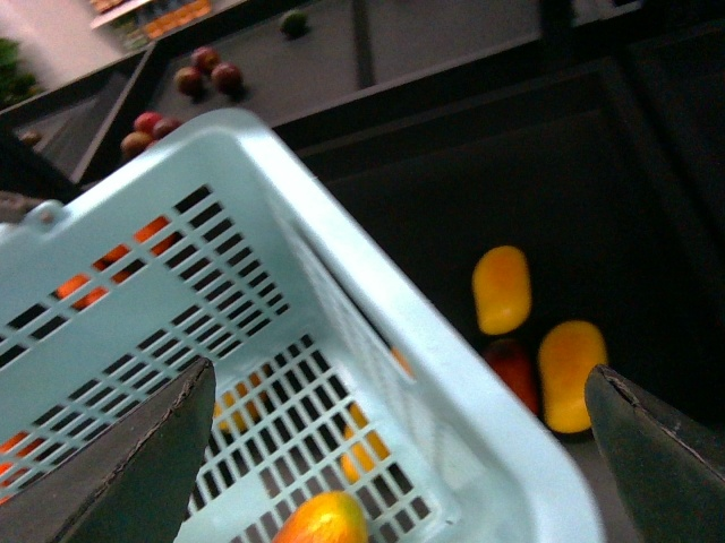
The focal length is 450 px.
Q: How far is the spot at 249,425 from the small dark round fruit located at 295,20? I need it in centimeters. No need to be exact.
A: 117 cm
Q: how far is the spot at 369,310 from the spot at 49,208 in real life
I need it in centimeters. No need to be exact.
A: 19 cm
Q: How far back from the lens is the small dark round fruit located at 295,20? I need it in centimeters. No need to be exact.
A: 121 cm
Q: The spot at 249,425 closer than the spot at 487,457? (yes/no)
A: No
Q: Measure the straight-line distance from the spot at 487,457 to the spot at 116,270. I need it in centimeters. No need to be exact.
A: 25 cm
